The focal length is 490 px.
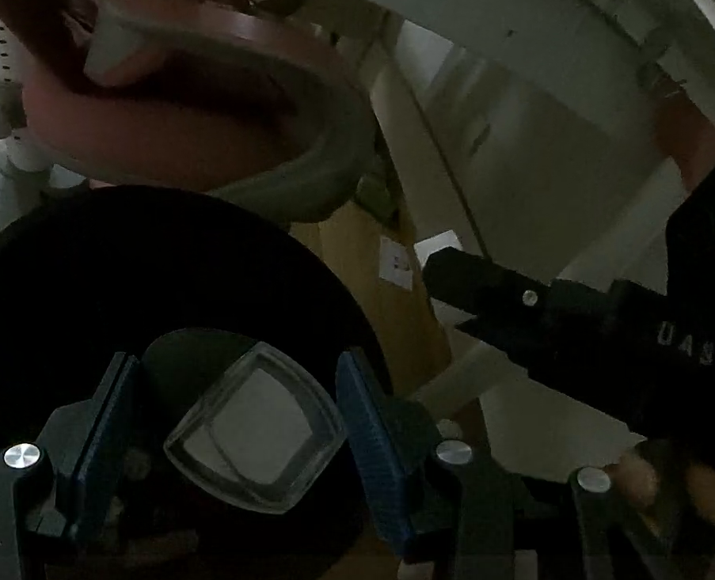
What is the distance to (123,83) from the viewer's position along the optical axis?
15.27 inches

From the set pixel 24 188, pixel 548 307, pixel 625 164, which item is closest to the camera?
pixel 548 307

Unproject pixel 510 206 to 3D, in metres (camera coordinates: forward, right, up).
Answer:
(0.741, 0.246, 0.124)

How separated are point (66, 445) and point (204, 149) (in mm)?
382

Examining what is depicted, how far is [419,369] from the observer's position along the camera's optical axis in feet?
3.145

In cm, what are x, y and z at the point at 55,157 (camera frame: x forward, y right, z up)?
(41.4, -30.3, 13.4)

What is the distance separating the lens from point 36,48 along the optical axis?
0.345 metres

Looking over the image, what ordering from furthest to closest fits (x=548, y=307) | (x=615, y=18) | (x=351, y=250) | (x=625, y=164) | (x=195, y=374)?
(x=351, y=250) → (x=625, y=164) → (x=615, y=18) → (x=548, y=307) → (x=195, y=374)

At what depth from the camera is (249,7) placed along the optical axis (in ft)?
2.084

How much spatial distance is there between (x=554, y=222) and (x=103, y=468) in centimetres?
64.8

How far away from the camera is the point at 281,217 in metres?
0.421

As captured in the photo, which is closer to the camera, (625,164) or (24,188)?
(625,164)

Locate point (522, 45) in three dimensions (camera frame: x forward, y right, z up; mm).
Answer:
(309, 130, 169)

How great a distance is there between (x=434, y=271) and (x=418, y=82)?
1.113 m

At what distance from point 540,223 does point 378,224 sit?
1.898 ft

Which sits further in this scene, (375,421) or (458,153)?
(458,153)

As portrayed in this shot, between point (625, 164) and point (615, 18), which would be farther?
point (625, 164)

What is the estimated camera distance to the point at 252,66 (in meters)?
0.308

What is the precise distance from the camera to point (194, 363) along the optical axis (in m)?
0.118

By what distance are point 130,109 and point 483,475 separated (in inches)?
17.39

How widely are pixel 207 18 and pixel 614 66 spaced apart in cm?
31.2

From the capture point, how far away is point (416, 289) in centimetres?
110.8

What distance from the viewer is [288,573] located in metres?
0.214
